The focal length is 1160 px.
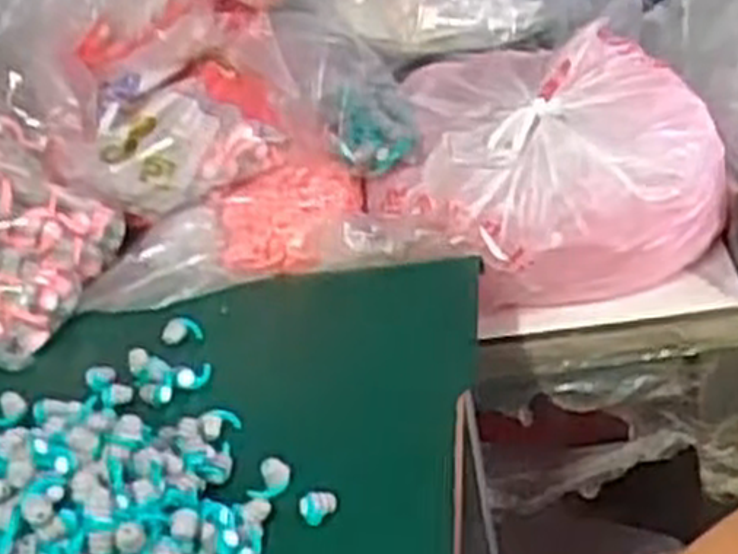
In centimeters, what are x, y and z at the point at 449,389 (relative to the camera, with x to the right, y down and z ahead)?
(5.5, 7.6, 78.6)

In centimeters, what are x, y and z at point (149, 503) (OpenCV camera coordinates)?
(-8.8, 9.3, 49.2)

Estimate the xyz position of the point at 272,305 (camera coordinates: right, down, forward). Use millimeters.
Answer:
(-58, 18, 731)

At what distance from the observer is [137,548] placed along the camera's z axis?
1.546ft

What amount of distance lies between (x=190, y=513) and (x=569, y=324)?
359 millimetres

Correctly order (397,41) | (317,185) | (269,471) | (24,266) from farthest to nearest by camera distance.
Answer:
1. (397,41)
2. (317,185)
3. (24,266)
4. (269,471)

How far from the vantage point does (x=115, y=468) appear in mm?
502

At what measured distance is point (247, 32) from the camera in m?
0.78

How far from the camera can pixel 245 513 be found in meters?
0.51

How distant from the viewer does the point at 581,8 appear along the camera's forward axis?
109.2 centimetres

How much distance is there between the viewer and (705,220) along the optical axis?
2.488 feet

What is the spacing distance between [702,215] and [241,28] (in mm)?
322

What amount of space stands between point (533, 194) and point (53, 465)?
0.36 m

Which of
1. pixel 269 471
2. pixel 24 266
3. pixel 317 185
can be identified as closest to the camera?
pixel 269 471

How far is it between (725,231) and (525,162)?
17.1 centimetres

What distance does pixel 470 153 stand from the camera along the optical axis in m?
0.77

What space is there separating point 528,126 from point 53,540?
413 millimetres

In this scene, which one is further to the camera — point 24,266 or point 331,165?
point 331,165

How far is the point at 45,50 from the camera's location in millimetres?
728

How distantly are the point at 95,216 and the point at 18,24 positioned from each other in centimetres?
11.6

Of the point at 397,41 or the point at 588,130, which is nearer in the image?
the point at 588,130

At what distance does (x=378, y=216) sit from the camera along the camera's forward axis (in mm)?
779
